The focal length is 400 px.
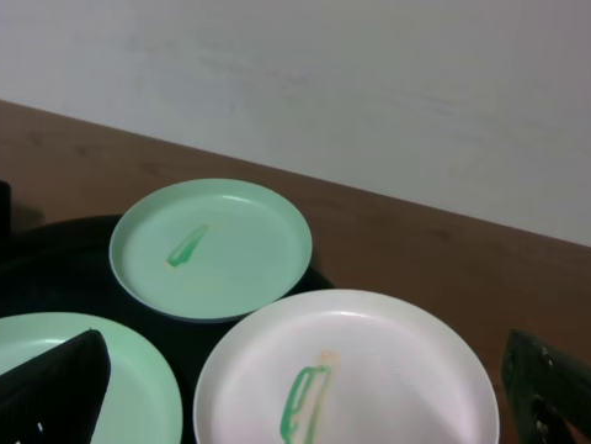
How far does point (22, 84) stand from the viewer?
2.277ft

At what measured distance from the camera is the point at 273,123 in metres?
0.612

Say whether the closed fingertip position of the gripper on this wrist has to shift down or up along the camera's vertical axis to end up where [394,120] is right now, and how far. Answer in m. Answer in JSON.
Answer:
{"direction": "up", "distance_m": 0.179}

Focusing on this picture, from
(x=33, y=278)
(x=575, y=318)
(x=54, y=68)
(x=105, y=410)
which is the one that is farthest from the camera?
(x=54, y=68)

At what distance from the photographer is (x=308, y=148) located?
0.616 m

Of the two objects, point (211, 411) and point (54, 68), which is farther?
point (54, 68)

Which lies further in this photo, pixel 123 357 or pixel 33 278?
pixel 33 278

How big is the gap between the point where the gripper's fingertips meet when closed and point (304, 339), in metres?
0.227

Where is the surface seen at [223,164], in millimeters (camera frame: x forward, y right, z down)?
(621, -112, -89)

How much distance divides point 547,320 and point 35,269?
1.640ft

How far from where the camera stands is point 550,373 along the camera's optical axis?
0.077 meters

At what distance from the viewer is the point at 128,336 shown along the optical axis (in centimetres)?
28.4

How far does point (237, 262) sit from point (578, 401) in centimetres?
33.2

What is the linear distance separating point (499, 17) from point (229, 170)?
40.9 cm

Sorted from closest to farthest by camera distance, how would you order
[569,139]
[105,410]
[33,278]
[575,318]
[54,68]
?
[105,410]
[33,278]
[575,318]
[569,139]
[54,68]

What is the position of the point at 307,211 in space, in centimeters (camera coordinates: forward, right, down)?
(53.6, 1.6, -1.4)

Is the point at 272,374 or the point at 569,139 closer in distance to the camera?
the point at 272,374

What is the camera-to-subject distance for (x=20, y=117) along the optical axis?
0.660m

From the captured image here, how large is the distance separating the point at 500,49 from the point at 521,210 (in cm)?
22.6

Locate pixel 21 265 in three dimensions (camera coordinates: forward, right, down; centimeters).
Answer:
(35.2, -24.2, 3.9)

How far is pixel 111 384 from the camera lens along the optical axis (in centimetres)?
26.6

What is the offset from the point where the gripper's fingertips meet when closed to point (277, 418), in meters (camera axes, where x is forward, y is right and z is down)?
(0.167, -0.012, 0.094)

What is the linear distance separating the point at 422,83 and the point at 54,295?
49.1cm

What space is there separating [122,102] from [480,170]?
0.573 meters

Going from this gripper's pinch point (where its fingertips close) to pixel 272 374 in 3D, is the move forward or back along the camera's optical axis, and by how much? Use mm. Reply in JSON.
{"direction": "forward", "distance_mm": 194}

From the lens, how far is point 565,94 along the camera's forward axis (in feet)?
1.637

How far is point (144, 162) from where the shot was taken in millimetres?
586
